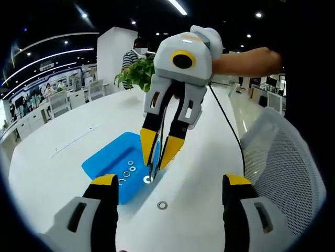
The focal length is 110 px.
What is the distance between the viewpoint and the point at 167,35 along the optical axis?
325.6cm

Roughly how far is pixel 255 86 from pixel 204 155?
20.247 feet

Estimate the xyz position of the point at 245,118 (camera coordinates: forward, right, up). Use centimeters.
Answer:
(253.4, 207.9, 22.4)

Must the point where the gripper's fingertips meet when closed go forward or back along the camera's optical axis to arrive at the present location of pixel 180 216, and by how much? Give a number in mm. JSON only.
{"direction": "forward", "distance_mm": 33}

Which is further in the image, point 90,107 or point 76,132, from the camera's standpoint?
point 90,107

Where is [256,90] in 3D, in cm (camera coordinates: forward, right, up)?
(379.1, 403.5, 169.7)

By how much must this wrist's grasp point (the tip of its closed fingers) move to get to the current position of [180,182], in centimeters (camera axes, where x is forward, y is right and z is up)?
(10.4, 2.0, -6.3)

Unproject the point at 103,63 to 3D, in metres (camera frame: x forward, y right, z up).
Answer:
(2.516, -2.004, 1.893)

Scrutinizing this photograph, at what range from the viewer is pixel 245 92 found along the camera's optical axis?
4681mm

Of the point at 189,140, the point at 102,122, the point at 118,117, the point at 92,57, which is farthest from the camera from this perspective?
the point at 92,57

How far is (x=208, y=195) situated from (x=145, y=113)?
0.198 m

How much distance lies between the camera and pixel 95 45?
2.873 m

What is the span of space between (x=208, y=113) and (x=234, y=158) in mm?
348

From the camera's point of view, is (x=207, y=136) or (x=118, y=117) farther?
(x=118, y=117)

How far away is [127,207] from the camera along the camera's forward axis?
0.157 metres

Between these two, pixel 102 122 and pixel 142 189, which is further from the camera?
pixel 102 122

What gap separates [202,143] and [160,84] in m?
0.252

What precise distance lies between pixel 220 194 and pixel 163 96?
219 millimetres

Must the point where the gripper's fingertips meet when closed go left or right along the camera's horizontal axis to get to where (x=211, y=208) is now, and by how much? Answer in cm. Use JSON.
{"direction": "right", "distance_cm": 7.4}

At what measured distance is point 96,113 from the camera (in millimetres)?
575

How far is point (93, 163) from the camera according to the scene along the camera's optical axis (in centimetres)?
20.2

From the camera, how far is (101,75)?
8.781ft

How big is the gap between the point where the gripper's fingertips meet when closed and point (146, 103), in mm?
103

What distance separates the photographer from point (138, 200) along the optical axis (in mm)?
176

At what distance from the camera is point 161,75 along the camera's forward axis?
148 mm

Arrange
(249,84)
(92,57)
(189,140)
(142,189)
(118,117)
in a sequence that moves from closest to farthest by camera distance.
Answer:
(142,189)
(189,140)
(118,117)
(92,57)
(249,84)

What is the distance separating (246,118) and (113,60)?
4042mm
